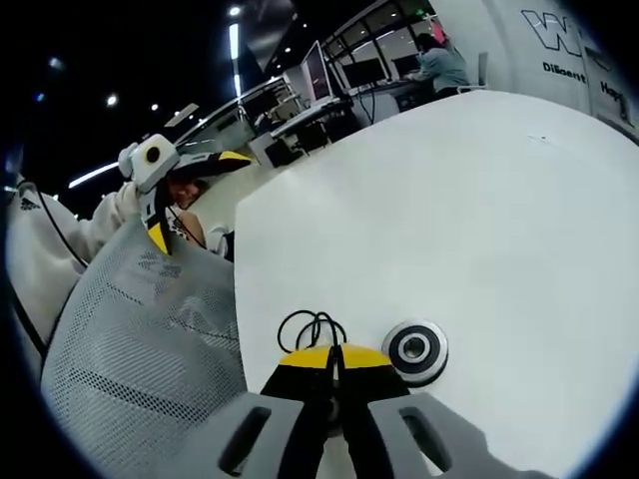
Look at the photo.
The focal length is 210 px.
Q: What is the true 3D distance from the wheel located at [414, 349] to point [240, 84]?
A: Approximately 5412 mm.
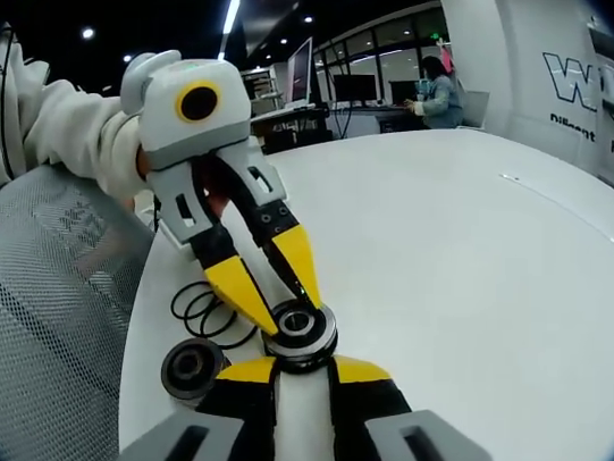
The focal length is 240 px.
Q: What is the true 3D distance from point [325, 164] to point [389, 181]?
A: Approximately 161 mm.
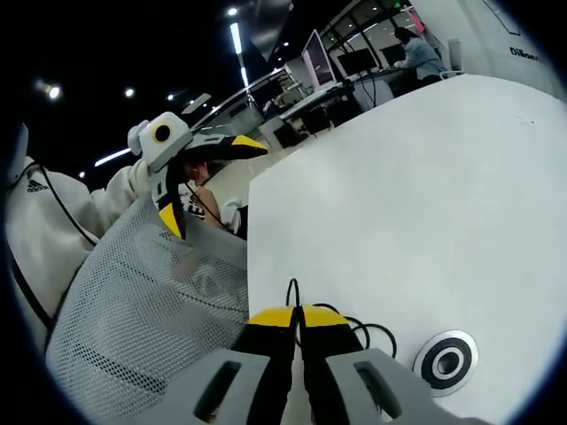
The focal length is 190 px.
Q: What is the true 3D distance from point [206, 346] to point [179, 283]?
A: Approximately 78 mm.
